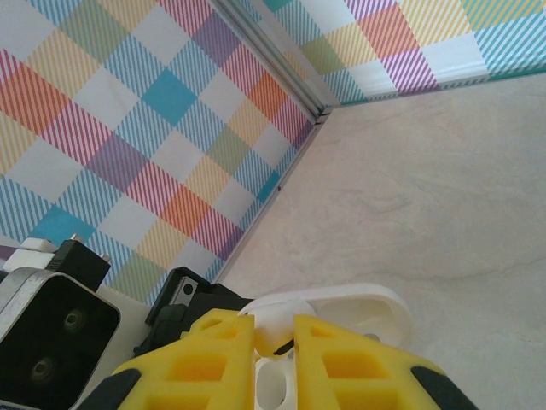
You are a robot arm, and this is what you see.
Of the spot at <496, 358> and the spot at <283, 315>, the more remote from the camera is the spot at <496, 358>.
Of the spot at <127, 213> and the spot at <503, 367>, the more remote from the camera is the spot at <127, 213>.
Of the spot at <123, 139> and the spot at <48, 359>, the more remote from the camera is the spot at <123, 139>.
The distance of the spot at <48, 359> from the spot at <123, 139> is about six hundred twenty-one millimetres.
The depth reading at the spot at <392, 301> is ninety-five millimetres.
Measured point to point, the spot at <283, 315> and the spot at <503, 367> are three hundred thirty millimetres apart.
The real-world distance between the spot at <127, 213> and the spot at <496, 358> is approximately six hundred forty-three millimetres.
